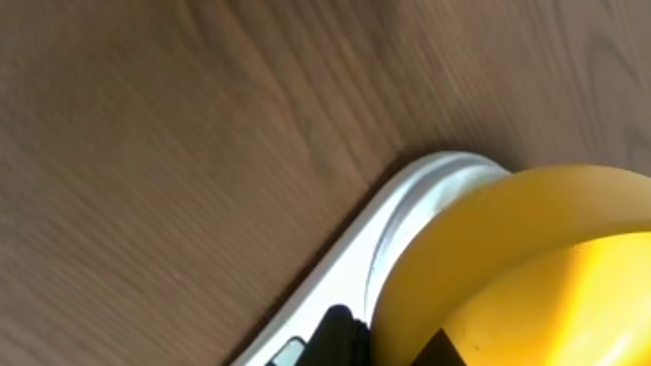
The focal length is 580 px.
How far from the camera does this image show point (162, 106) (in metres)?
0.256

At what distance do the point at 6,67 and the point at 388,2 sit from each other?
18.8 cm

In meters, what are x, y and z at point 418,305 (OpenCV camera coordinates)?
(0.013, 0.016, 0.078)

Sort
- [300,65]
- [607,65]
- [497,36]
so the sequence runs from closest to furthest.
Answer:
1. [300,65]
2. [497,36]
3. [607,65]

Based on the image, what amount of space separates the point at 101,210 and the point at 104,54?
2.51 inches

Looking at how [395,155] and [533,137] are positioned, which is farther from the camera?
[533,137]

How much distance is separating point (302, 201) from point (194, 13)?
0.356ft

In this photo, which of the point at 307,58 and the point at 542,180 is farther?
the point at 307,58

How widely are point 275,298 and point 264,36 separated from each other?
0.133m

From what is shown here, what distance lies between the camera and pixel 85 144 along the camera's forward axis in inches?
9.50

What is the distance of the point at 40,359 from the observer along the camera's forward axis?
249mm

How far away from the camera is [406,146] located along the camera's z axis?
1.127ft

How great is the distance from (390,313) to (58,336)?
209 millimetres

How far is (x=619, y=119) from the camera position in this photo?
0.486 meters

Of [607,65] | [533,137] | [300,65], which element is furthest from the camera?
[607,65]

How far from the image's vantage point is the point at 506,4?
37.3 centimetres

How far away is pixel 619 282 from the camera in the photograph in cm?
10.3

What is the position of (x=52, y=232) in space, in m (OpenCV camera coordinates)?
(-0.106, 0.019, 0.241)

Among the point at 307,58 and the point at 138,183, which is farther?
the point at 307,58

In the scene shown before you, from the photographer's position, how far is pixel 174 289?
276 millimetres

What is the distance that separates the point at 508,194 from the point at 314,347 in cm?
3.7

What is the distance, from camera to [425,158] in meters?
0.342

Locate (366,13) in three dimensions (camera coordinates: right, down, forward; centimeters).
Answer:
(2.3, -9.2, 30.8)
